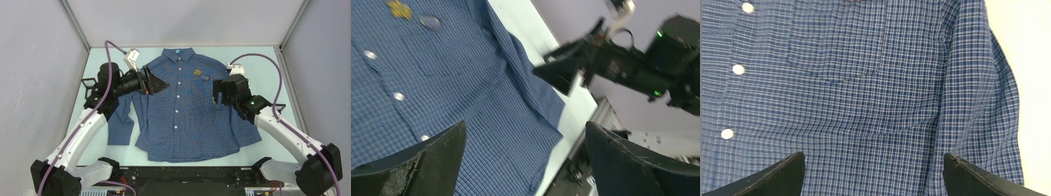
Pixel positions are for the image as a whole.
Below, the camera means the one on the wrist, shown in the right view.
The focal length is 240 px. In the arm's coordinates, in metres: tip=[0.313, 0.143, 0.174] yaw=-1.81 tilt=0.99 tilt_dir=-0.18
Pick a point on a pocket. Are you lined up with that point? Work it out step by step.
Pocket: at (839, 39)
Spot straight below the gripper: (886, 156)
Offset right in the image ~ -0.056 m
Offset up in the image ~ 0.146 m
Image right, in the arm's axes = (cos(yaw), sin(yaw)) = (cos(-1.81), sin(-1.81)) = (-0.237, -0.972)
Image up, in the arm's axes = (-sin(yaw), cos(yaw)) = (0.972, -0.237)
Move = offset right * image right + offset up * image up = -0.056 * (-0.237, -0.972) + 0.146 * (0.972, -0.237) = (0.155, 0.020) m
Target = tip + move = (0.313, 0.143) + (0.155, 0.020) = (0.468, 0.163) m
Length of the move = sqrt(0.155**2 + 0.020**2) = 0.156 m
Lined up (within 0.02 m)? 0.156 >= 0.02, so no
